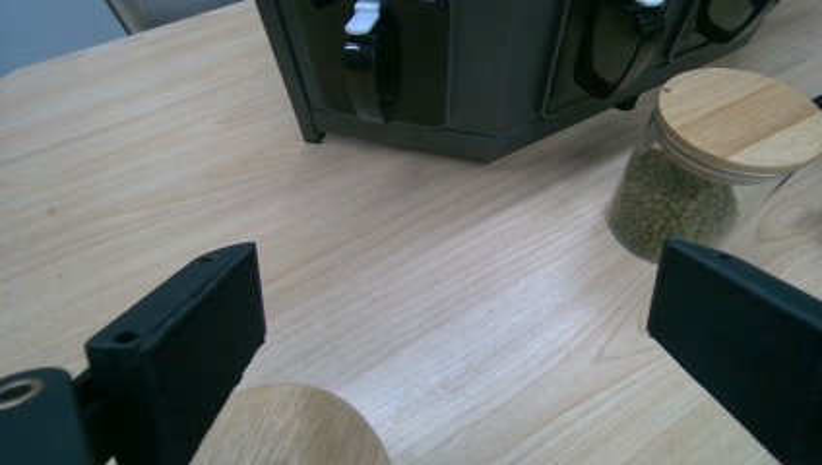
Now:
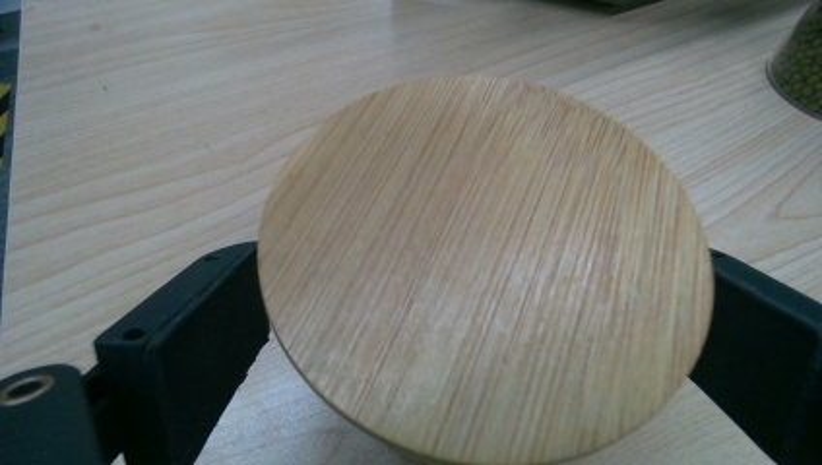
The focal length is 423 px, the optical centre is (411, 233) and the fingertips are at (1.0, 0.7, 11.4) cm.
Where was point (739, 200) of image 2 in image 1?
[573, 345]
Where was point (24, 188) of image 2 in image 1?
out of view
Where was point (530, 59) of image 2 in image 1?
[416, 216]
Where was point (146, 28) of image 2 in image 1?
[95, 209]
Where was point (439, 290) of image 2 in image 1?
out of view
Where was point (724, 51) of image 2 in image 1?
[574, 194]
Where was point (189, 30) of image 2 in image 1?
[132, 208]
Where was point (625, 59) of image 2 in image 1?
[494, 209]
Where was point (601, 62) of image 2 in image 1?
[474, 215]
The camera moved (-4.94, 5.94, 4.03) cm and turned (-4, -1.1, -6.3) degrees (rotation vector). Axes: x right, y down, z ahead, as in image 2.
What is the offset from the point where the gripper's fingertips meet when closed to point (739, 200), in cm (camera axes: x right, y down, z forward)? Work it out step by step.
Same point in image 1: (573, 345)
Lens distortion: small
Without the rotation = (573, 345) rotated by (4, 1.1, 6.3) degrees = (568, 332)
Parallax in x = 568 - 739 = -171 px
Pixels from centre = 568 - 411 = 157 px
Depth = (focal length * move right - pixels from centre * move ahead) / parallax = (423 * (-4.94) - 157 * 4.03) / (-171) = (-2089.62 - 632.71) / (-171) = -2722.33 / (-171) = 15.9 cm
Right of the camera ≈ 12.5 cm
Down from the camera ≈ -1.3 cm
Offset = (right, down, depth) - fingertips = (12.5, -1.3, 15.9) - (1.0, 0.7, 11.4) = (11.5, -2.0, 4.5) cm
Between the fingers? no
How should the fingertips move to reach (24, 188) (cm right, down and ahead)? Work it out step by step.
Same point in image 1: out of view, so can't triangulate
Depth ≈ 18.4 cm
Right of the camera ≈ -17.1 cm
Down from the camera ≈ -2.0 cm
Offset = (right, down, depth) - fingertips = (-17.1, -2.0, 18.4) - (1.0, 0.7, 11.4) = (-18.1, -2.7, 7.0) cm
Between the fingers? no
